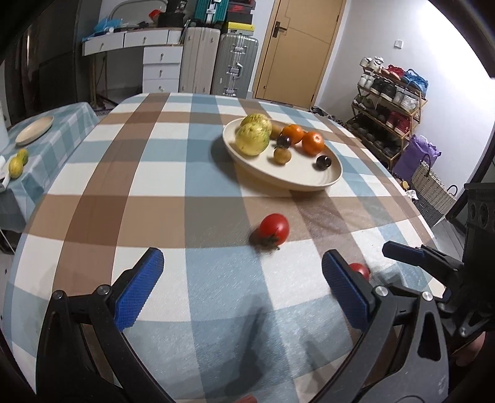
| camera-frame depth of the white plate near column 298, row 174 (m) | 0.28 |
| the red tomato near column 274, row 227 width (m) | 0.03 |
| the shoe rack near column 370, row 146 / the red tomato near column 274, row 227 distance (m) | 1.76 |
